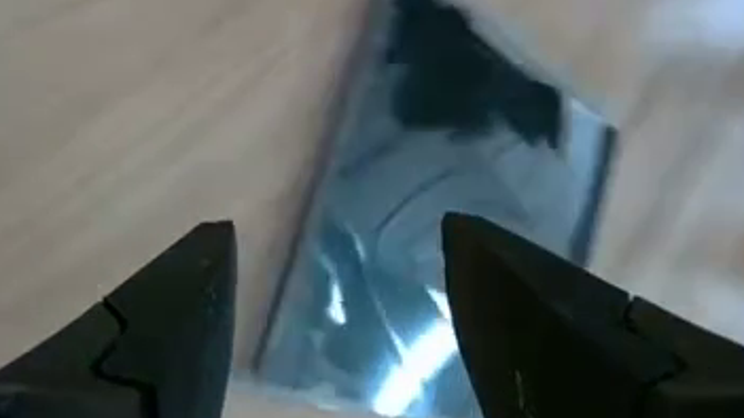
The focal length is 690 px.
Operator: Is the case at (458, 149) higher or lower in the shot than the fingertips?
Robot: higher
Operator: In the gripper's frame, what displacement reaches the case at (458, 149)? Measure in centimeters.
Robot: 4.9 to the right / 3.0 down / 10.5 forward
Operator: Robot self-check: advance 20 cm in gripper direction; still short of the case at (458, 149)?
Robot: no
